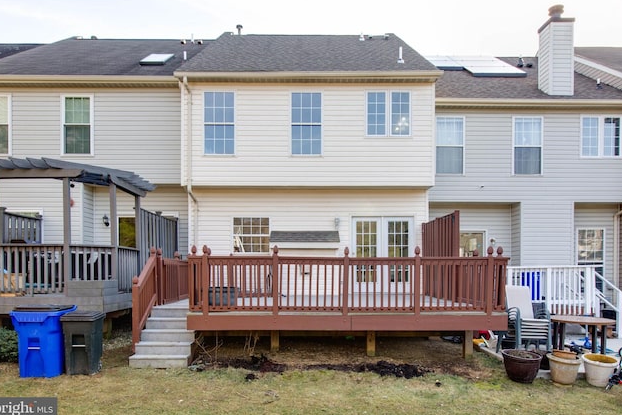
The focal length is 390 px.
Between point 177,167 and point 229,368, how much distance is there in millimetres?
5383

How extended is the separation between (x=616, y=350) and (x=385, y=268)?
4377 mm

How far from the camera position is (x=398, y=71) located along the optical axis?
333 inches

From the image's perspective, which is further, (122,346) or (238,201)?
(238,201)

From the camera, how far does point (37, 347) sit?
5.09 m

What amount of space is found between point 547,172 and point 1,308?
1173cm

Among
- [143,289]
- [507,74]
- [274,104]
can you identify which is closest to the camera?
[143,289]

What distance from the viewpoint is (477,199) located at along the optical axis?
980cm

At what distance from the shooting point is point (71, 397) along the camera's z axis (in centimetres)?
452

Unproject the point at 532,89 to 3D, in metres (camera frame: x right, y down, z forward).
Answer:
(5.82, -3.10, 10.30)

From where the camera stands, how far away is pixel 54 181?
9.27m

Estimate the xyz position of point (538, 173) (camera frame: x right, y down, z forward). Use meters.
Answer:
(5.71, -0.85, 9.86)

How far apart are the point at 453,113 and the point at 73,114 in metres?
9.27

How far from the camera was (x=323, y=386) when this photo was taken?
198 inches

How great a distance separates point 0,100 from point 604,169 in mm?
14776

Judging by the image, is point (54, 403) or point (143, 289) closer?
point (54, 403)

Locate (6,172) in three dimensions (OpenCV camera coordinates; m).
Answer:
(-4.89, -0.56, 6.23)

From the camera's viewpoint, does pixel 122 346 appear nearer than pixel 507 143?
Yes

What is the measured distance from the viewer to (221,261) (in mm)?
5672

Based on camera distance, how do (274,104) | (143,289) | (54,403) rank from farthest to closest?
1. (274,104)
2. (143,289)
3. (54,403)

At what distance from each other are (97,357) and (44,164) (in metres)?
3.11

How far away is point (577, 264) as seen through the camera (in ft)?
32.7

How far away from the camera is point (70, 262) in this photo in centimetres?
628
